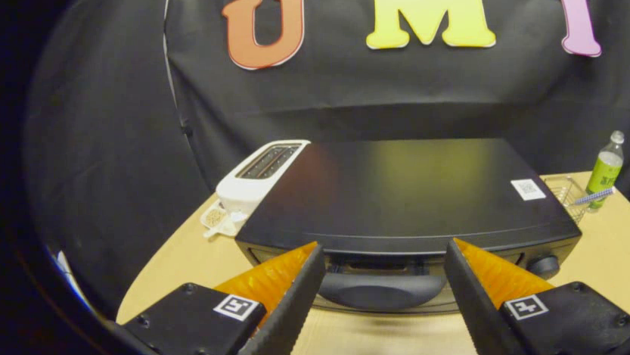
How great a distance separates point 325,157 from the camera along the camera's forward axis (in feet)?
1.147

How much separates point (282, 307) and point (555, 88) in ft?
2.641

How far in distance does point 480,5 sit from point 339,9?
403 millimetres

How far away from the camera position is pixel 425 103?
0.561 m

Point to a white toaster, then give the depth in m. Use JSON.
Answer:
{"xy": [259, 175], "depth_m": 0.412}

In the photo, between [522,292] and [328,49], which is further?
[328,49]

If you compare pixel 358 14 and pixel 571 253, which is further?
pixel 358 14

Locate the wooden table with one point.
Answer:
(622, 255)

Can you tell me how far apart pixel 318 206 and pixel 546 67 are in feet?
2.338

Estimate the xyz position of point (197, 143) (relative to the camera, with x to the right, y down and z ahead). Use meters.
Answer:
(-0.495, -0.138, 0.911)

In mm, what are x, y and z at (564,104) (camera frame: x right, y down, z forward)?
(698, -230, 385)

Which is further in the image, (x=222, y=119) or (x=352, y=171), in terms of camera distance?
(x=222, y=119)

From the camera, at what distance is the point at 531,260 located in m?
0.136

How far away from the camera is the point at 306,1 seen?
54.2 cm

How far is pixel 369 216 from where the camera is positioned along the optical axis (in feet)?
0.717

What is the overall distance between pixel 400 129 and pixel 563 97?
527mm

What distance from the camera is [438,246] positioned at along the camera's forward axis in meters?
0.164

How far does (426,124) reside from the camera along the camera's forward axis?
590mm

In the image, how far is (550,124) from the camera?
0.437 meters
